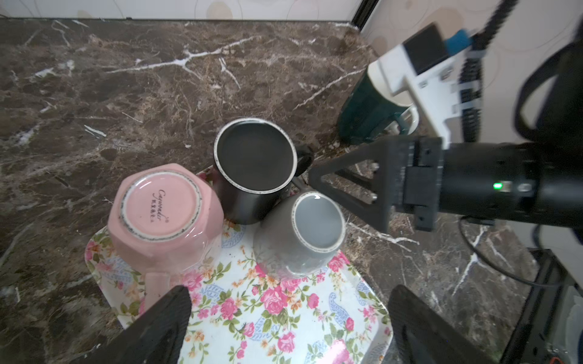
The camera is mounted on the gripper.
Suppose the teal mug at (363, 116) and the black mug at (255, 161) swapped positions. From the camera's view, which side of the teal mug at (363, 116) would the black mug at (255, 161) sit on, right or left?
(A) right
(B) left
(A)
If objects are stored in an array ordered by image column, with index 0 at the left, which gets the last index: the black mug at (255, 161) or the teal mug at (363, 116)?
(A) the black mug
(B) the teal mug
(B)
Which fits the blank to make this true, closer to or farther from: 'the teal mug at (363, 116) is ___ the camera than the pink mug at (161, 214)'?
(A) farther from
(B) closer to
(A)
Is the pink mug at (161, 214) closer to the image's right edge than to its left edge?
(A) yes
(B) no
(B)
